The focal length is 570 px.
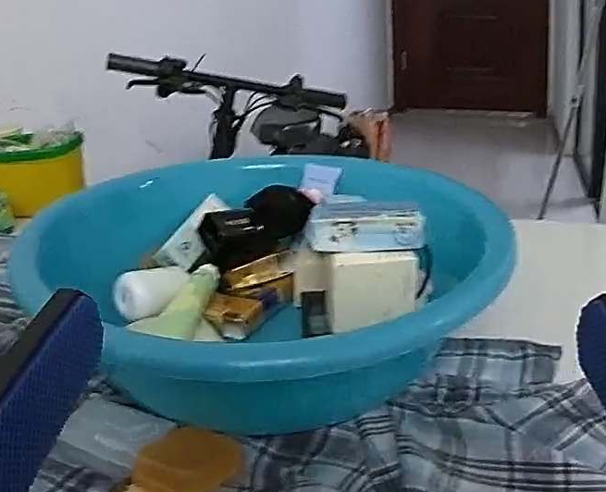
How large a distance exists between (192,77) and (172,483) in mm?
828

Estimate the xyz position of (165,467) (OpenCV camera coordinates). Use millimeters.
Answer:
(-69, 113, 266)

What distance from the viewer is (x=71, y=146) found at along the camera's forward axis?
62.4 centimetres

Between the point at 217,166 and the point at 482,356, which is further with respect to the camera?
the point at 217,166

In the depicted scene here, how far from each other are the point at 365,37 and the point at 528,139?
1228mm

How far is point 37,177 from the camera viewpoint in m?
0.602

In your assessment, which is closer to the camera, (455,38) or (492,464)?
(492,464)

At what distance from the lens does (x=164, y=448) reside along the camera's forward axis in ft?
0.915

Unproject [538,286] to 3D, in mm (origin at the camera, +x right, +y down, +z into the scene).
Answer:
(193, 39, 444)

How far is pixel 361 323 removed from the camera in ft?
1.183

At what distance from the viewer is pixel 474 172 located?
2.913 m

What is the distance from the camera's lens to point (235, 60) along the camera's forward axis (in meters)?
1.748

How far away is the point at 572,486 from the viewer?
0.245 meters

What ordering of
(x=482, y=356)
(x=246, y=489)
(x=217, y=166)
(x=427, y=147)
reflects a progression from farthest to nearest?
(x=427, y=147)
(x=217, y=166)
(x=482, y=356)
(x=246, y=489)

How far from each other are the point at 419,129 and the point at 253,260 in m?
3.544

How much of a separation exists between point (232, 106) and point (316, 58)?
5.172 feet

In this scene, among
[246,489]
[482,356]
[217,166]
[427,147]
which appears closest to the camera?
[246,489]

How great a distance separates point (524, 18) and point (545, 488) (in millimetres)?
4011

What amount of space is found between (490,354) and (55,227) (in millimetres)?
309

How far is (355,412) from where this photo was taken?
30.9 centimetres

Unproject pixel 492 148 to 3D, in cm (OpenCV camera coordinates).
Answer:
(114.5, -56.6, 326.5)

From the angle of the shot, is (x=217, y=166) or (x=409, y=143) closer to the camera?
(x=217, y=166)

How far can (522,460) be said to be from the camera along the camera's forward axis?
10.48 inches
